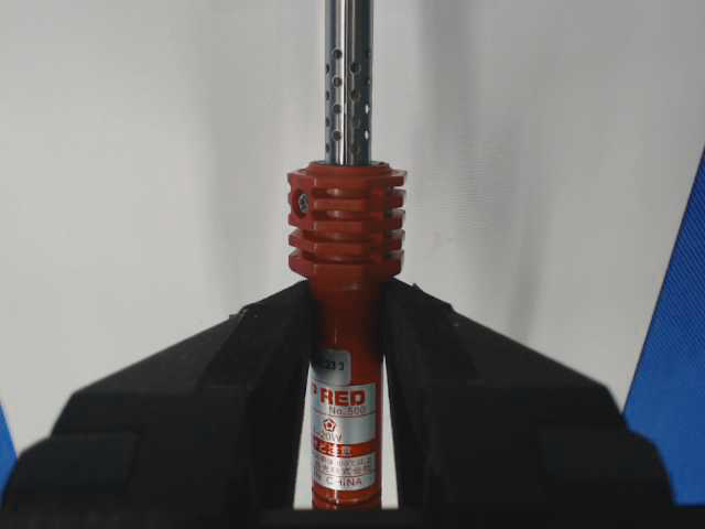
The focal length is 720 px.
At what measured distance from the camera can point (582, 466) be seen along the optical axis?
7.2cm

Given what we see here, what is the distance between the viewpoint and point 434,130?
8.38 inches

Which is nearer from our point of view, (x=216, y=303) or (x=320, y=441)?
(x=320, y=441)

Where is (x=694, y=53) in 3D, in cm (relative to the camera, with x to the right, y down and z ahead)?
(10.1, -6.4, 20.7)

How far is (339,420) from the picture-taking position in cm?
15.3

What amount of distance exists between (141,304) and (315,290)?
10.5cm

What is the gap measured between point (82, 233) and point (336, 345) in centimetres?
10.9

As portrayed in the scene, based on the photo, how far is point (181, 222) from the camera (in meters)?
0.221

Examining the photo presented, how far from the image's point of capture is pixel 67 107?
0.200 meters

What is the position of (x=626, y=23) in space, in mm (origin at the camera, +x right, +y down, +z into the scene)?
(78, -71, 201)

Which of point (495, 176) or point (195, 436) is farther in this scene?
point (495, 176)

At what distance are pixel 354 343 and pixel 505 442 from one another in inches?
3.02

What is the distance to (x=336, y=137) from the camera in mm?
149

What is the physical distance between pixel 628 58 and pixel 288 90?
9.9 centimetres

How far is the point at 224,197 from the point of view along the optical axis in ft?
0.715

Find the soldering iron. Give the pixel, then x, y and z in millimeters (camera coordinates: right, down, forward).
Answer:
(346, 331), at (0, 12, 149)

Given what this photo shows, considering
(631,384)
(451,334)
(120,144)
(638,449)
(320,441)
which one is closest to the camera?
(638,449)

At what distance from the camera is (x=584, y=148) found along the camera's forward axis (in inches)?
8.67
